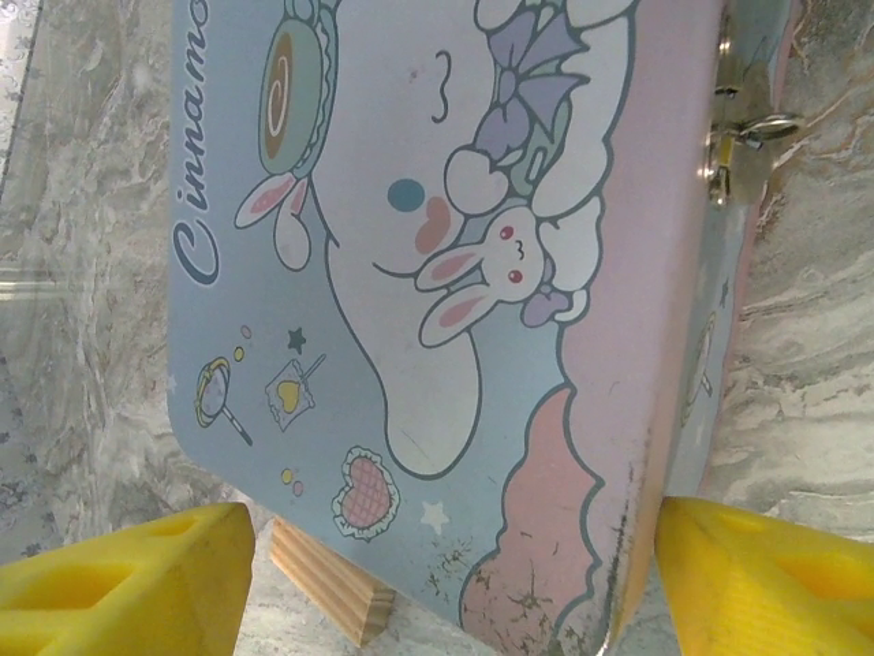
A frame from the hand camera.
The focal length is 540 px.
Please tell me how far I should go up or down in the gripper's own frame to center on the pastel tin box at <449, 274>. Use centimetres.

up by 4.2 centimetres

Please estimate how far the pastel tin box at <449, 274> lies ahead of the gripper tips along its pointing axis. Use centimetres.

about 1.3 centimetres

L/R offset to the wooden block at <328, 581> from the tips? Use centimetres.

left by 4.7 centimetres

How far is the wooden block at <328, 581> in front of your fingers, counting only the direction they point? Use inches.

about 3.0 inches

